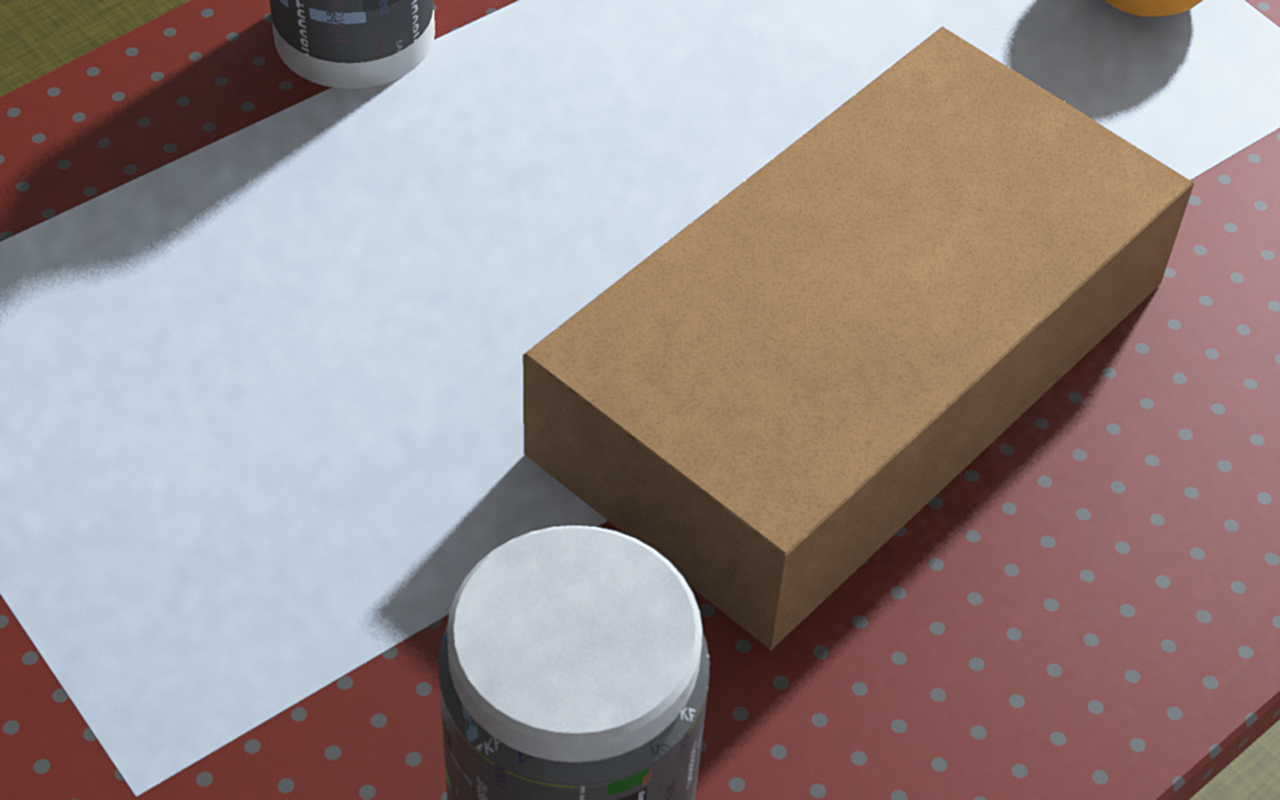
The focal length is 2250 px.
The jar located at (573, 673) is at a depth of 25 inches.
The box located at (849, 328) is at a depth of 32 inches.
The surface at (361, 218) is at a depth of 36 inches.
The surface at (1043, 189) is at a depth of 34 inches.
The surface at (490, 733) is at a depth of 25 inches.
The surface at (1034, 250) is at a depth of 33 inches.
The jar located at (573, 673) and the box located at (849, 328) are 9 inches apart.
